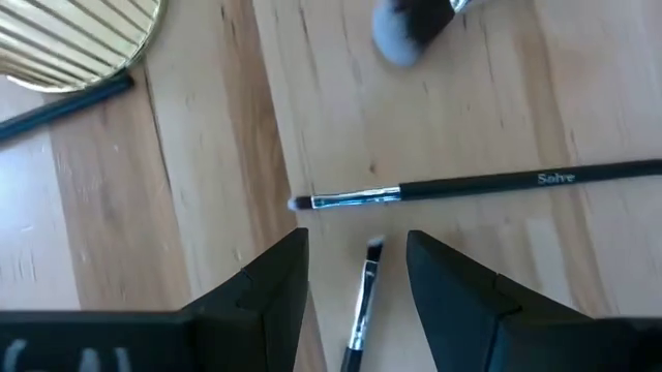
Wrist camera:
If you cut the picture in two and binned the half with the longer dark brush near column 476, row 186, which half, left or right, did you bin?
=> right
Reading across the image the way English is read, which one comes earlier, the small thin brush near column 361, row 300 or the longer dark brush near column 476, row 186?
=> the small thin brush
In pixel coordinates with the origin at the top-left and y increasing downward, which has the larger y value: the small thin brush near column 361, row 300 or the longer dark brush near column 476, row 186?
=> the small thin brush
